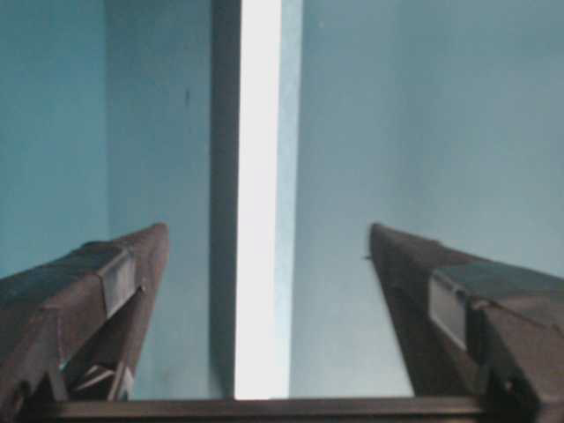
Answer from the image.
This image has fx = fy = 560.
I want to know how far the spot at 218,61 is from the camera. Measured from the camera, the spot at 218,61 is 0.278 m away.
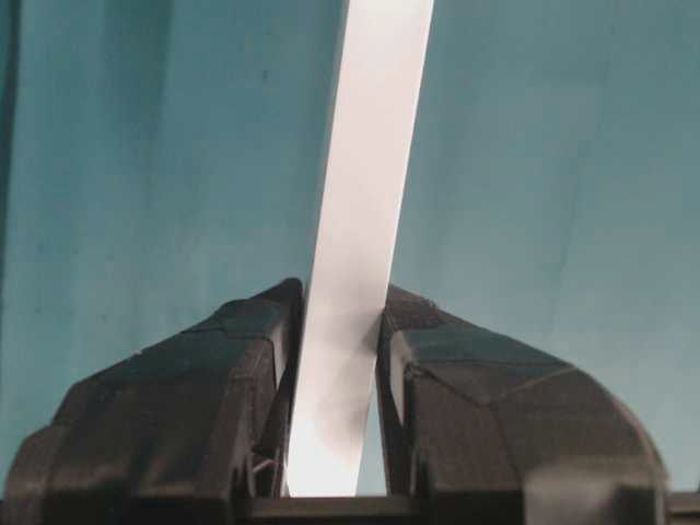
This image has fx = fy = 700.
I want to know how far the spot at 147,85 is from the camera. Measured from the camera, the spot at 147,85 is 0.344 m away.
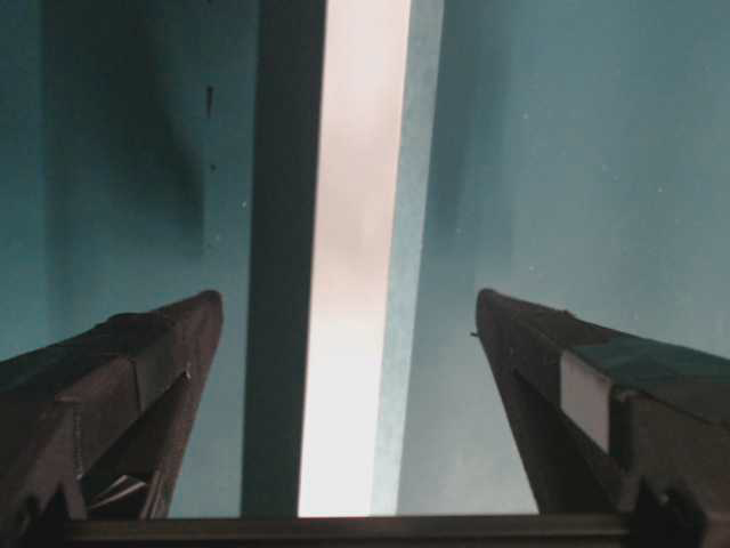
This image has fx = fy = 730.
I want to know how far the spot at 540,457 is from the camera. Measured from the camera, the spot at 540,457 is 0.132 m away.
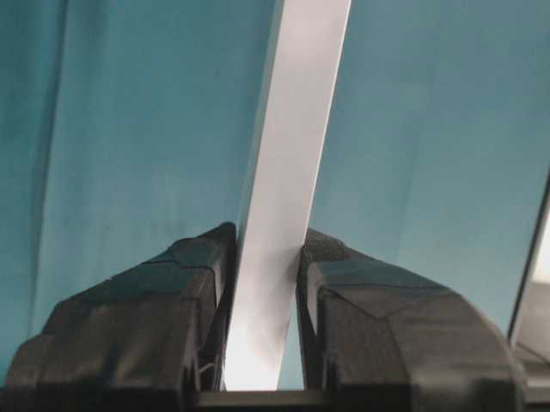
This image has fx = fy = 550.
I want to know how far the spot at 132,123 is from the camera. Measured from the camera, the spot at 132,123 is 0.442 m away.
